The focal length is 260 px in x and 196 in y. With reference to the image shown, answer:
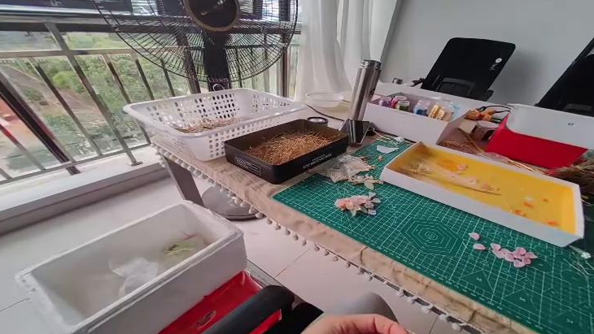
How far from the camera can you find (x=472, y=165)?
22.45 inches

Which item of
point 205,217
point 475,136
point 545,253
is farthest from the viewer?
point 475,136

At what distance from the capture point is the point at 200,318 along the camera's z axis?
509mm

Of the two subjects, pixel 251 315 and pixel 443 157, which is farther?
pixel 443 157

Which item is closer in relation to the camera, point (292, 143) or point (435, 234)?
point (435, 234)

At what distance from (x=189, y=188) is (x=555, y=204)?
2.924 feet

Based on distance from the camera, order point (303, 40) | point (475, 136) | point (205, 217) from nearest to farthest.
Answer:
1. point (205, 217)
2. point (475, 136)
3. point (303, 40)

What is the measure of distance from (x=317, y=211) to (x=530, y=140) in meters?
0.65

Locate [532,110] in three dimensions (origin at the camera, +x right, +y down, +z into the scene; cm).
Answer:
(49.1, -15.5, 51.7)

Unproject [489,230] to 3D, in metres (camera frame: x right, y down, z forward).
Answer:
(0.317, 0.139, 0.386)

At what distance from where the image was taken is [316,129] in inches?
25.16

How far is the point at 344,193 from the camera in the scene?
46.7 centimetres

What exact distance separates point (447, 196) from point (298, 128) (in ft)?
1.26

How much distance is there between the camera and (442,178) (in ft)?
1.69

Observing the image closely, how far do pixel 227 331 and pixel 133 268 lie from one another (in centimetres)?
22.7

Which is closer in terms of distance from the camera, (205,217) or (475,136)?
(205,217)

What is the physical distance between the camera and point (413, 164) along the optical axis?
1.837 feet

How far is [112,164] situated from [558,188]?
1.93m

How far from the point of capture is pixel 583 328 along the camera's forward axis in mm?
244

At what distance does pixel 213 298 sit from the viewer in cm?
53.3

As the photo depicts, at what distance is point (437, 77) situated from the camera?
6.522 ft

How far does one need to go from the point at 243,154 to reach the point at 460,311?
474 mm

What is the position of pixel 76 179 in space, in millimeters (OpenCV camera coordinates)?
(-1209, 104, 1504)
